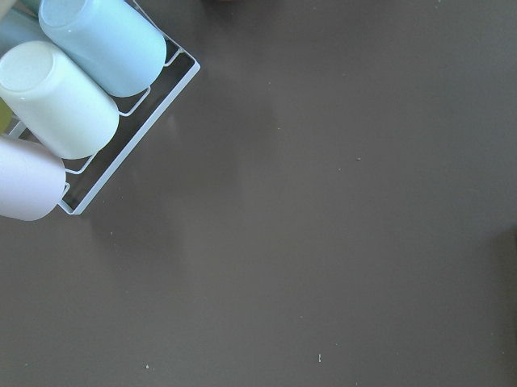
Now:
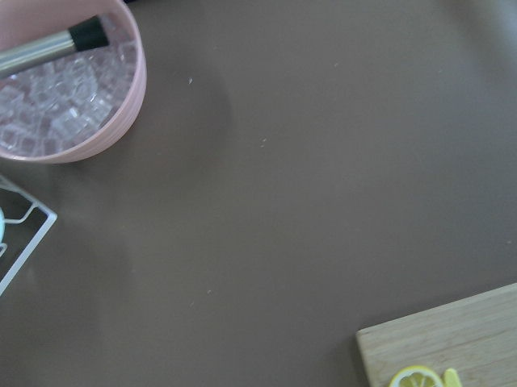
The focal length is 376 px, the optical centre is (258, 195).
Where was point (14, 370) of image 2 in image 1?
[149, 212]
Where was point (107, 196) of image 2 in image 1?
[254, 50]
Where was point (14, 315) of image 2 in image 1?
[153, 161]
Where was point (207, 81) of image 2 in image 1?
out of view
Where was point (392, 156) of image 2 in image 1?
out of view
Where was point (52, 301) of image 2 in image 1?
[190, 151]
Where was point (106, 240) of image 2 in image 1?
[249, 96]
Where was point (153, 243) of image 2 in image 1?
[299, 103]
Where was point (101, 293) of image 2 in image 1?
[240, 149]
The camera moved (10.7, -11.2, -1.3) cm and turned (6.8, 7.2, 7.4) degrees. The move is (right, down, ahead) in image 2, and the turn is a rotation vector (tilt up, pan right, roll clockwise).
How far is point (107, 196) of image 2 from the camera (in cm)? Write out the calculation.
Match in image 1: (254, 50)
Lens distortion: small
Corrected for the turn = (254, 50) rotated by (-6.8, -7.2, -7.4) degrees = (192, 102)
Disparity in y = 102 - 196 = -94 px
Pixels from centre = 102 - 195 = -93 px
Depth = (focal length * move down - pixels from centre * move ahead) / disparity = (376 * (-11.2) - (-93) * (-1.3)) / (-94) = (-4211.2 - 120.9) / (-94) = -4332.1 / (-94) = 46.1 cm
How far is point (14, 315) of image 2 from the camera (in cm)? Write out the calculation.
Match in image 1: (153, 161)
Lens distortion: small
Corrected for the turn = (153, 161) rotated by (-6.8, -7.2, -7.4) degrees = (99, 223)
Disparity in y = 223 - 315 = -92 px
Pixels from centre = 223 - 195 = 28 px
Depth = (focal length * move down - pixels from centre * move ahead) / disparity = (376 * (-11.2) - 28 * (-1.3)) / (-92) = (-4211.2 - (-36.4)) / (-92) = -4174.8 / (-92) = 45.4 cm
